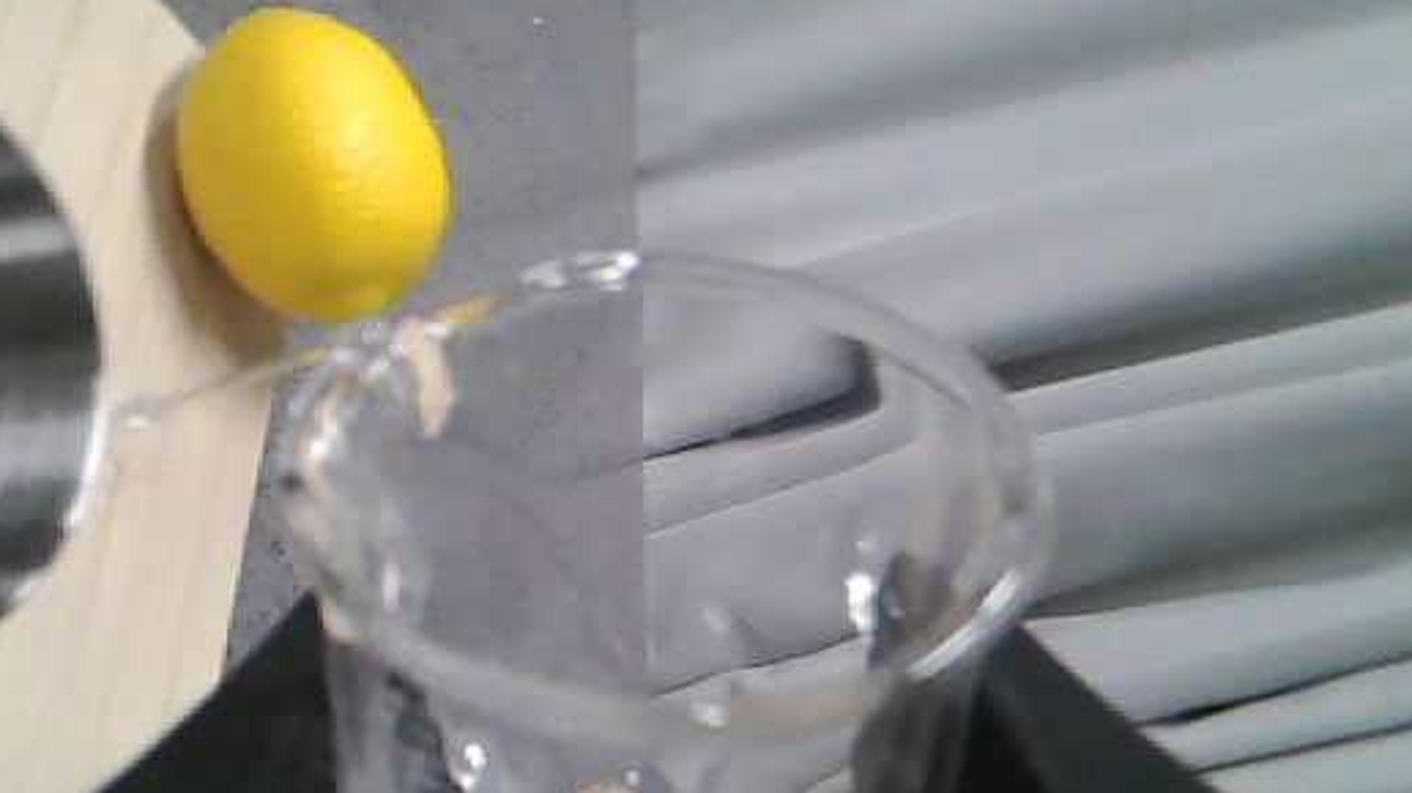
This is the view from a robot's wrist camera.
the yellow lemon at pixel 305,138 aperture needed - 6.5 cm
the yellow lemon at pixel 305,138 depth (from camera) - 32.7 cm
